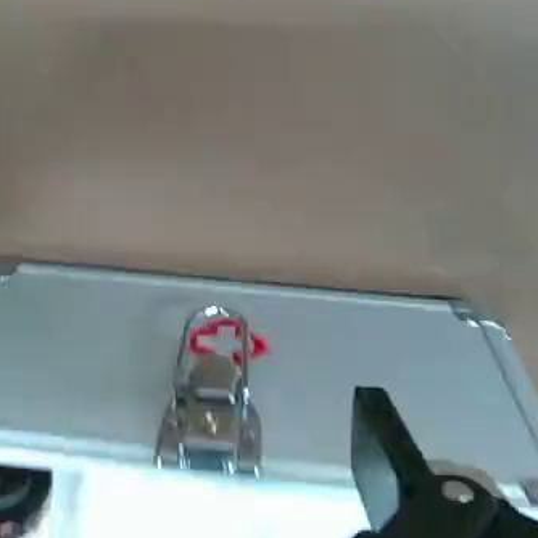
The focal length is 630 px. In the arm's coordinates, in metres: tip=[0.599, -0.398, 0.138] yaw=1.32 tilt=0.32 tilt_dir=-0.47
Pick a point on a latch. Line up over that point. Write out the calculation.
Latch: pixel (213, 392)
Spot straight below the gripper: (214, 175)
Gap right in the image ≈ 0.007 m
Gap up in the image ≈ -0.042 m
Image right, in the arm's axes = (cos(yaw), sin(yaw)) = (cos(1.32), sin(1.32)) = (0.248, 0.969)
Image up, in the arm's axes = (-sin(yaw), cos(yaw)) = (-0.969, 0.248)
Move = gap right * image right + gap up * image up = 0.007 * (0.248, 0.969) + (-0.042) * (-0.969, 0.248) = (0.042, -0.004) m
New position = tip + move = (0.599, -0.398) + (0.042, -0.004) = (0.641, -0.402) m
Length of the move = sqrt(0.042^2 + (-0.004)^2) = 0.042 m
Lined up before the move (within 0.02 m)? 0.042 >= 0.02, so no
